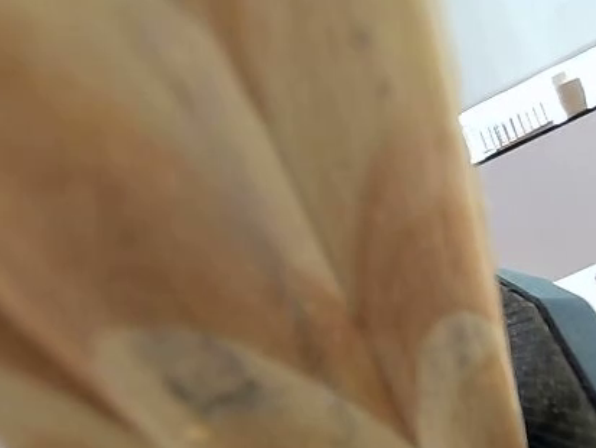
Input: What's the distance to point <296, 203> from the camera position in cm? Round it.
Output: Roughly 5 cm from the viewpoint.
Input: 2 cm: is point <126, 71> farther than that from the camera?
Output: Yes.
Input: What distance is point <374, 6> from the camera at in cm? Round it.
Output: 4 cm or so.
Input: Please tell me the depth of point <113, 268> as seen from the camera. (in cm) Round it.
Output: Around 4 cm.
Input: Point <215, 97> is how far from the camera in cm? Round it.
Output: 4 cm from the camera.
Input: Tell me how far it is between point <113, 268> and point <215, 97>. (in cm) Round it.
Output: About 2 cm apart.
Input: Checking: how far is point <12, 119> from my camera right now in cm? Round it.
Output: Point <12, 119> sits about 4 cm away.
